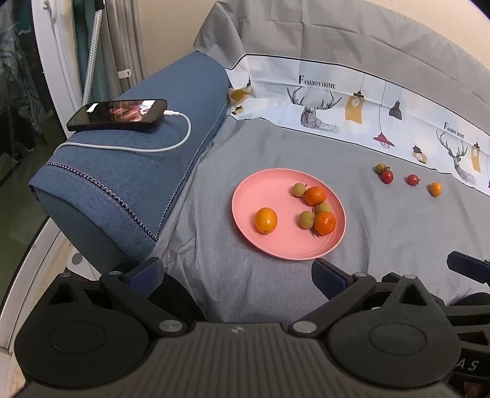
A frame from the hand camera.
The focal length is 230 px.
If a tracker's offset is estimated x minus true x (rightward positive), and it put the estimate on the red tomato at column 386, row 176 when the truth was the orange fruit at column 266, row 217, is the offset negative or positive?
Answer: positive
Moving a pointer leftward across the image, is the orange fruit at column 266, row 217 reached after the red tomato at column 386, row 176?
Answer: yes
